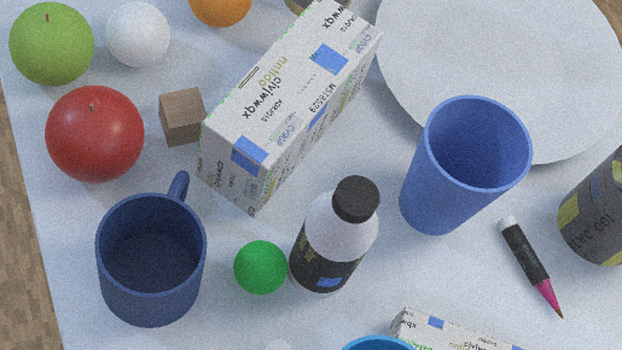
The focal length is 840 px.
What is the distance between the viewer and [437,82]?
78.9 centimetres

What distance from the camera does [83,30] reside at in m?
0.688

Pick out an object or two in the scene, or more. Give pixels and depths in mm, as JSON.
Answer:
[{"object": "plate", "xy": [503, 47], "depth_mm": 820}, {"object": "ball", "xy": [260, 267], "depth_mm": 639}, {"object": "box", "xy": [285, 104], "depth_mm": 645}]

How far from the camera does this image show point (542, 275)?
0.708 meters

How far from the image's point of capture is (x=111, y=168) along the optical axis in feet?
2.121

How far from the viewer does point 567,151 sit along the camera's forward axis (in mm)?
758

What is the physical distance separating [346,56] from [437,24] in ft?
0.585

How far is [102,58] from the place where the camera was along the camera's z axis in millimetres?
743

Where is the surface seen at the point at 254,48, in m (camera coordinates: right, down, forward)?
(-0.053, -0.117, 0.775)

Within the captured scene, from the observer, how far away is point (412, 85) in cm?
77.3

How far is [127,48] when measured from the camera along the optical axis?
704 mm

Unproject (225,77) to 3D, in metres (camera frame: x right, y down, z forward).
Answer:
(-0.078, -0.088, 0.756)
